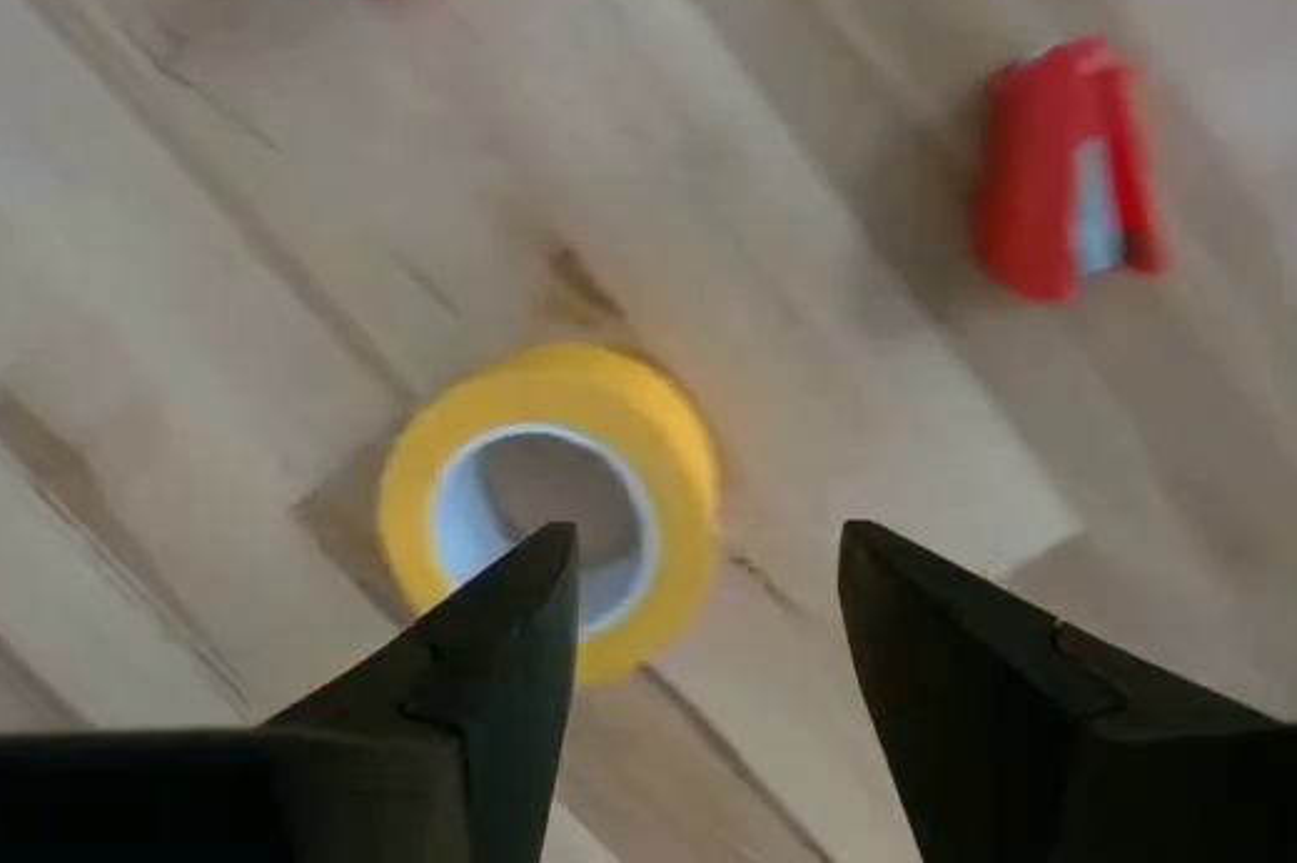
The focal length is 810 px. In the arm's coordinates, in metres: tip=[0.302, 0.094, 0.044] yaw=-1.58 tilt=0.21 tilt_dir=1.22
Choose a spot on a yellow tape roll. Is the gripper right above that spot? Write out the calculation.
Yellow tape roll: pixel (574, 392)
Going straight down, the gripper lands at: (754, 421)
Offset right in the image ≈ -0.030 m
Offset up in the image ≈ 0.012 m
Image right, in the arm's axes = (cos(yaw), sin(yaw)) = (cos(-1.58), sin(-1.58)) = (-0.009, -1.000)
Image up, in the arm's axes = (-sin(yaw), cos(yaw)) = (1.000, -0.009)
Move = offset right * image right + offset up * image up = -0.030 * (-0.009, -1.000) + 0.012 * (1.000, -0.009) = (0.012, 0.030) m
Target = tip + move = (0.302, 0.094) + (0.012, 0.030) = (0.314, 0.124) m
Length of the move = sqrt(0.012^2 + 0.030^2) = 0.032 m
Lined up (within 0.02 m)? 0.032 >= 0.02, so no
